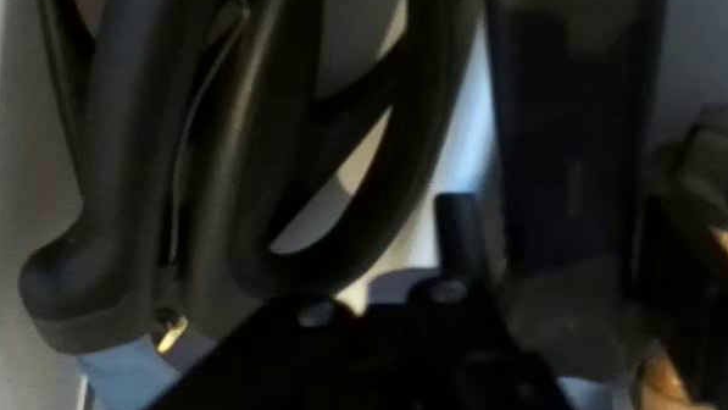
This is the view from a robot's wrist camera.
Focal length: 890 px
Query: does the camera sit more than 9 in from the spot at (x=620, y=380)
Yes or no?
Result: No
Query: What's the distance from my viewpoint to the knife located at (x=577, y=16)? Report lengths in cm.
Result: 13.8
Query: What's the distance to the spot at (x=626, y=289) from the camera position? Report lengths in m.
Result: 0.169
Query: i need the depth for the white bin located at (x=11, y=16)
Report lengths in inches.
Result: 6.2
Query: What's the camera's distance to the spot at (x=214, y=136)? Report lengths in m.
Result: 0.163
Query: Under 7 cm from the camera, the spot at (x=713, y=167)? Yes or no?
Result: No
